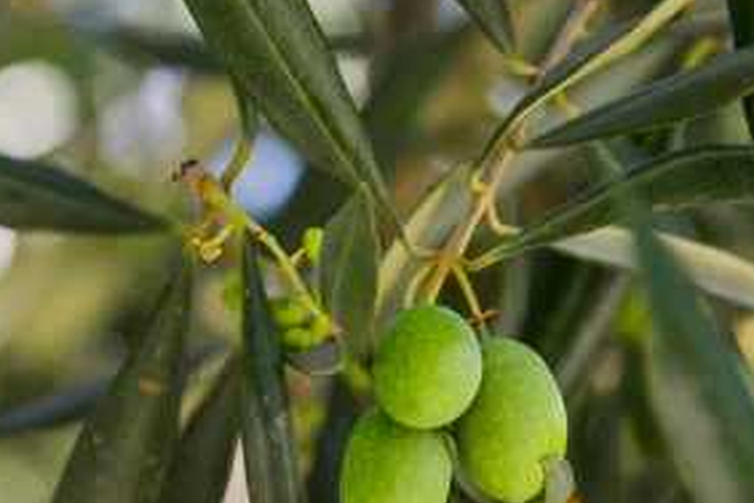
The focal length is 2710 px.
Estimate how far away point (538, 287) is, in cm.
42.2
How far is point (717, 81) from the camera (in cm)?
31.3
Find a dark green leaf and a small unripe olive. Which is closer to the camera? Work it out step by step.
Dark green leaf: pixel (747, 485), depth ≈ 26.8 cm
Small unripe olive: pixel (512, 424), depth ≈ 32.0 cm
Comparison: 26.8 < 32.0
Closer to the camera: dark green leaf
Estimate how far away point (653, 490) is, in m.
0.50
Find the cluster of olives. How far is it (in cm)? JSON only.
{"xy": [434, 402], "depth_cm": 31.3}
